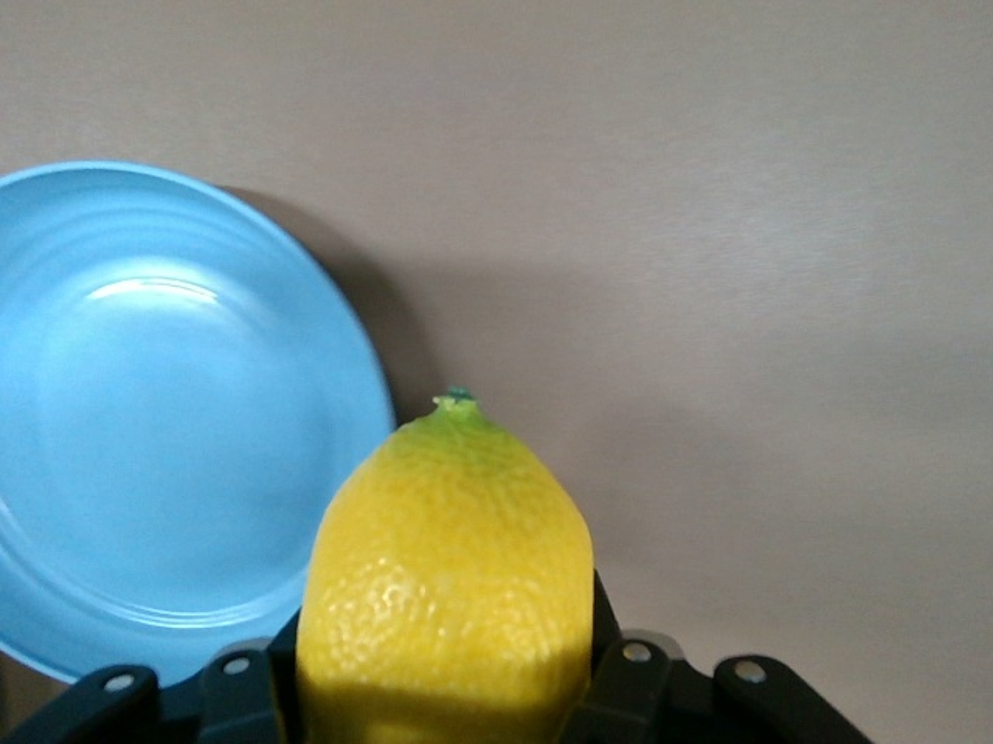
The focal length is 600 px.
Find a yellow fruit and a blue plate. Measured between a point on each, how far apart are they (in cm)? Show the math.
Yellow fruit: at (446, 631), depth: about 9.4 cm
Blue plate: at (194, 396), depth: about 22.5 cm
Gap in the image plane: about 11.2 cm
Depth gap = 22.5 - 9.4 = 13.1 cm
Distance = sqrt(gap in the image plane^2 + depth gap^2) = sqrt(11.2^2 + 13.1^2) = 17.2 cm
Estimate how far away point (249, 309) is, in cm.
21.7
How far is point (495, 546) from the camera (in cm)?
10.1
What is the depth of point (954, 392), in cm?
21.2
